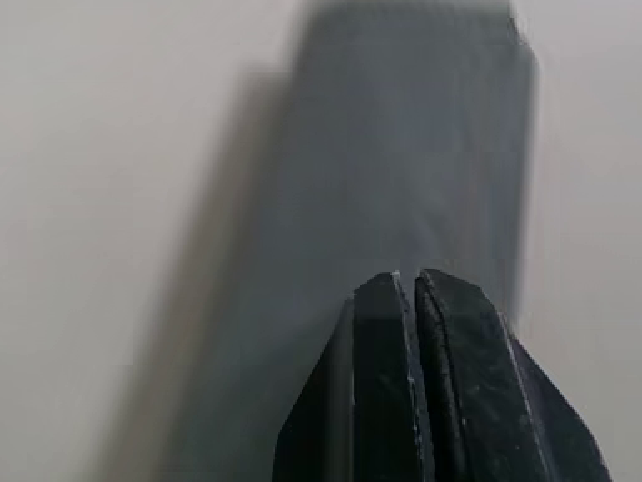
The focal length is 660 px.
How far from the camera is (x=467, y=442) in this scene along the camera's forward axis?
5.9 cm

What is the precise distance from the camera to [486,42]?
0.17m

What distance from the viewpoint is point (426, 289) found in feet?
0.26

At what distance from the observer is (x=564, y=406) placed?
65 mm

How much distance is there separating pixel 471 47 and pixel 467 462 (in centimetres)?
12.7

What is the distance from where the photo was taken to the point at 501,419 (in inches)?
2.42

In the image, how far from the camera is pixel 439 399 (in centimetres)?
6.5

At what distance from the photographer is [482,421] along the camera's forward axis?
0.06 m

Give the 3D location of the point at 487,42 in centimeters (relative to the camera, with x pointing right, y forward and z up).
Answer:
(4.3, 16.7, 5.1)

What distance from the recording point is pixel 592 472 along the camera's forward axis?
0.197ft

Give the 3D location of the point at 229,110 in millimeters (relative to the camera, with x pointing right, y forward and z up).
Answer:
(-24, 178, 35)

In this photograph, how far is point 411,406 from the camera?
0.06 m

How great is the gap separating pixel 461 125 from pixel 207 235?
64 millimetres

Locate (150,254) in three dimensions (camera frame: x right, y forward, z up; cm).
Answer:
(-4.1, 16.0, -0.3)
